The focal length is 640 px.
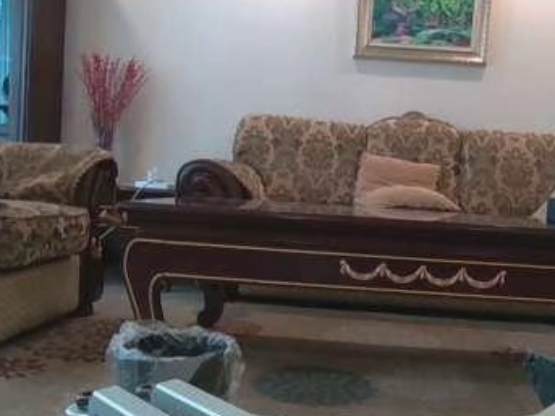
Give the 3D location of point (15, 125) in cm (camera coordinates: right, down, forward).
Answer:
(-147.7, -46.7, 377.3)

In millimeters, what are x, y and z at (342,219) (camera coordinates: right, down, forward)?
(178, 31, 1722)

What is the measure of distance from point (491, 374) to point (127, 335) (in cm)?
128.0

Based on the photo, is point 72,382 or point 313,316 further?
point 313,316

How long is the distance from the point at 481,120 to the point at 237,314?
78.03 inches

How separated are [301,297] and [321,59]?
164.7 cm

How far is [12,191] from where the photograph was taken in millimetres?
2507

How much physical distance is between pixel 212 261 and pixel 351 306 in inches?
51.44

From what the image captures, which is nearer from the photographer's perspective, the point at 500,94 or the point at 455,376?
the point at 455,376

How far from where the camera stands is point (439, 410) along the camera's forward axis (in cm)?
168.9

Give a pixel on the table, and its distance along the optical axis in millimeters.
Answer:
[424,250], 1722 millimeters

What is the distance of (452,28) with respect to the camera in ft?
12.36

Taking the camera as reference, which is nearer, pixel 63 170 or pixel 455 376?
pixel 455 376

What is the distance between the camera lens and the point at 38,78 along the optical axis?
3.85 m

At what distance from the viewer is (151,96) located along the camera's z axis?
13.308ft

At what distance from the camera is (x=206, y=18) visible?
4.00 metres

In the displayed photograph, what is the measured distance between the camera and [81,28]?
13.498 feet

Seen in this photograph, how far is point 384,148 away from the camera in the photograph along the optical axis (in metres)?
3.57

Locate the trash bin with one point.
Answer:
(170,355)
